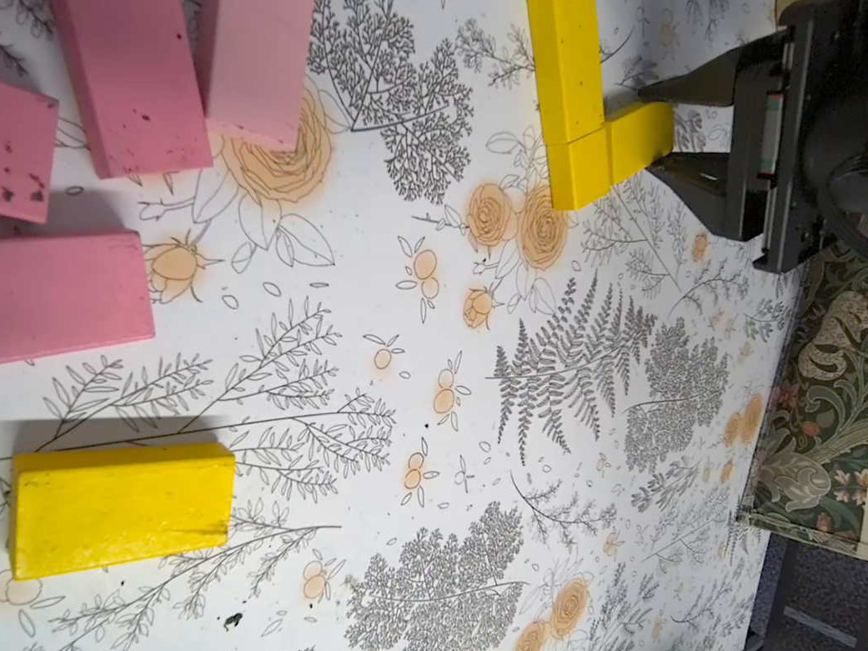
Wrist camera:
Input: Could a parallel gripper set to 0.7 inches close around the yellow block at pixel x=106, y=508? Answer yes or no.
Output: No.
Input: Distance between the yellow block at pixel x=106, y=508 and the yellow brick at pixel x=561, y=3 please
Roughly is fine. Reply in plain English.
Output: I'd say 10 inches.
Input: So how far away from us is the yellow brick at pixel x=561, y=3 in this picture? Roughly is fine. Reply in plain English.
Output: Looks like 9 inches.
